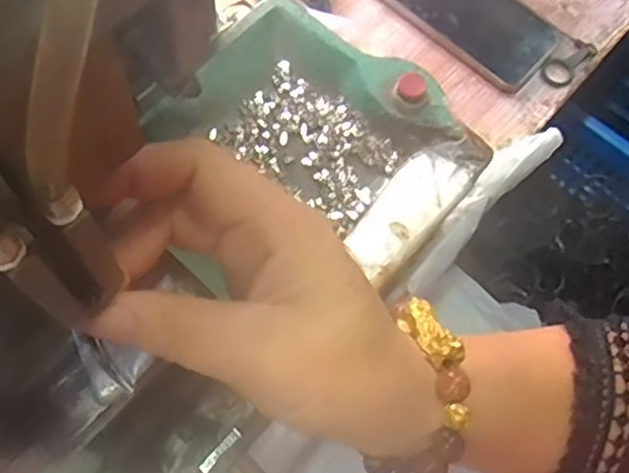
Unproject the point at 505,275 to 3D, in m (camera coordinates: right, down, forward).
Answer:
(0.248, 0.048, 0.865)

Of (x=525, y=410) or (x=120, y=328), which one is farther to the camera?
(x=525, y=410)

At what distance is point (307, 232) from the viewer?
212mm

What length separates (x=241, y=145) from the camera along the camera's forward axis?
412mm

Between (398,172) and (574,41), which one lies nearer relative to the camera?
(398,172)

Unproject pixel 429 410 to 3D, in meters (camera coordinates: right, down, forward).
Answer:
(0.040, 0.060, 0.234)

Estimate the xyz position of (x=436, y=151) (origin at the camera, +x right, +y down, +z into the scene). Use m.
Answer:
(0.076, -0.055, 0.411)

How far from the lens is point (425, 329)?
0.251 m

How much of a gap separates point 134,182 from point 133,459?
7.22 inches

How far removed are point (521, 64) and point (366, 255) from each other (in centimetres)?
23.7

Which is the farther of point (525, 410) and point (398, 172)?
point (398, 172)

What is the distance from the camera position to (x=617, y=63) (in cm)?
102.0

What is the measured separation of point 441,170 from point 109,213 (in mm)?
248

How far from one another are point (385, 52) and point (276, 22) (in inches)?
4.59

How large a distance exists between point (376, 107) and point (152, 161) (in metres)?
0.241

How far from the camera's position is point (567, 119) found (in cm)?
91.3

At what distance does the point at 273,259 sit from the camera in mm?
210

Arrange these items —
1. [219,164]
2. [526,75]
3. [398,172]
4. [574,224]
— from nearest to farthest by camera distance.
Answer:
[219,164] < [398,172] < [526,75] < [574,224]

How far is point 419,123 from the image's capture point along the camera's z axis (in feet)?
1.355

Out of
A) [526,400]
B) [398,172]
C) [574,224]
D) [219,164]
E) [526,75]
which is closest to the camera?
[219,164]

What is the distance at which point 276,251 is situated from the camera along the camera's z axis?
20.9cm

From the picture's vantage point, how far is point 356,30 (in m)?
0.512
